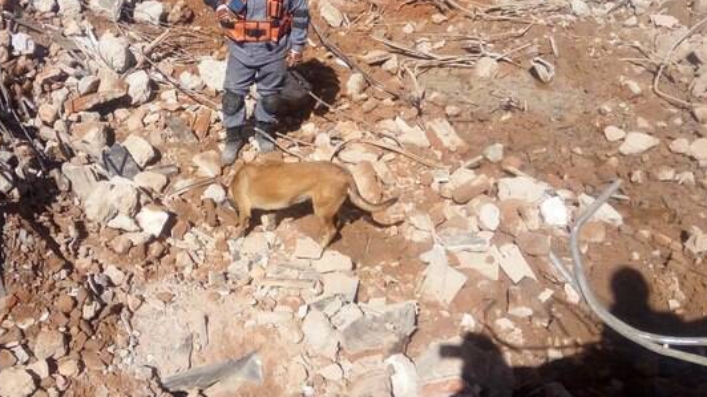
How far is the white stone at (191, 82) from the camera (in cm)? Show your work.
Edges: (178, 76), (203, 87)
Real size: about 26.2 cm
Size in the image = sqrt((203 - 178)^2 + (87 - 76)^2) = 27 px
Focal length: about 650 px
Distance = focal length * real size / size in the image = 650 * 26.2 / 27 = 630.7 cm
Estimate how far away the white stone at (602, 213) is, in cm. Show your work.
Edges: (578, 203), (623, 219)
Real size: about 38.9 cm
Size in the image = sqrt((623 - 578)^2 + (219 - 203)^2) = 48 px
Distance = focal length * real size / size in the image = 650 * 38.9 / 48 = 526.8 cm
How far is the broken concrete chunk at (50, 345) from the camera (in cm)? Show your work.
Edges: (32, 343), (66, 343)
Real size: about 20.9 cm
Size in the image = 66 - 32 = 34 px
Distance = focal length * real size / size in the image = 650 * 20.9 / 34 = 399.6 cm
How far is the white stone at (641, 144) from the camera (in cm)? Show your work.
Edges: (620, 143), (659, 143)
Real size: about 34.6 cm
Size in the image = 659 - 620 = 39 px
Distance = focal length * real size / size in the image = 650 * 34.6 / 39 = 576.7 cm
